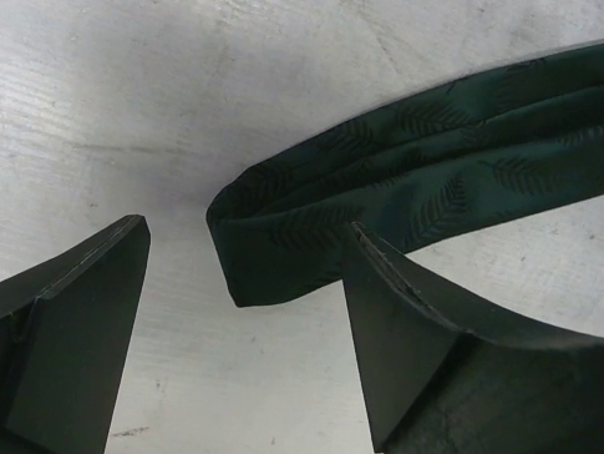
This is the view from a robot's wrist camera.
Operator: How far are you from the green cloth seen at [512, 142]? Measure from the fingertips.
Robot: 0.134 m
